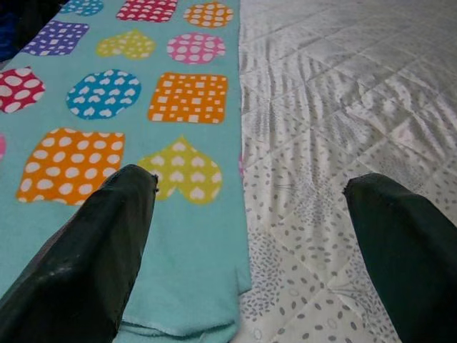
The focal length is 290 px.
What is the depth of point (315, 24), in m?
0.76
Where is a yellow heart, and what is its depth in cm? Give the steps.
Position in the image: (181, 167)
Opposite edges: (159, 189), (211, 160)
Span in pixels = √((211 − 159)² + (189 − 160)²) = 60 px
Physical span ≈ 9.1 cm
Depth = focal length × physical span ÷ span in pixels = 290 × 9.1 ÷ 60 = 44.0 cm
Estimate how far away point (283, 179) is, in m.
0.44
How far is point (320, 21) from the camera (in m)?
0.77
